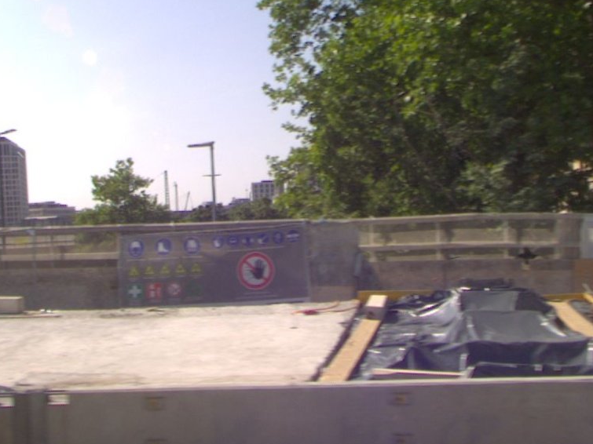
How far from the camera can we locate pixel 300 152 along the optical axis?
2013 centimetres

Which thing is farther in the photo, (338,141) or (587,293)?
(338,141)

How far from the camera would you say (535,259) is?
58.2 ft

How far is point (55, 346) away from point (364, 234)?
638 centimetres

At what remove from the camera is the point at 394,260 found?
1439 centimetres

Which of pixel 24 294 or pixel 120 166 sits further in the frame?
pixel 120 166

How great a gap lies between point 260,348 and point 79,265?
582 centimetres

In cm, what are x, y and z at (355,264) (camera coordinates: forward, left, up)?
(1423, -107, -76)

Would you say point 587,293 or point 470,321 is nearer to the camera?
point 470,321

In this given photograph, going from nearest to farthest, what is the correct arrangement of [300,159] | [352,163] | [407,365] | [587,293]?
[407,365], [587,293], [352,163], [300,159]

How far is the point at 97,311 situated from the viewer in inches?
497

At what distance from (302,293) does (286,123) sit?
737 centimetres

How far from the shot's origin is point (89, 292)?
46.0ft

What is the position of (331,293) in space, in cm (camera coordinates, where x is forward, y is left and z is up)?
(1424, -63, -128)

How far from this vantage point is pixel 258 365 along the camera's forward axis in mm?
8465

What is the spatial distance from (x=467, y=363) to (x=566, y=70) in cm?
961

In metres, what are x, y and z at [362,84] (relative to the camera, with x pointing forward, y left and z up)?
(19.50, -1.62, 3.30)

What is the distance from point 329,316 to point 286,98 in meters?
8.83

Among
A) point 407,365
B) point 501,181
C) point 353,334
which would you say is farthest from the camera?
point 501,181

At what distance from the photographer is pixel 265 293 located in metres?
14.0

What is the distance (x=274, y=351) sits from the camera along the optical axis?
931 cm

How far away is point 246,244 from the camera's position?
14.1m

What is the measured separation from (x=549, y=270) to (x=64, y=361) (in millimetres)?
9255
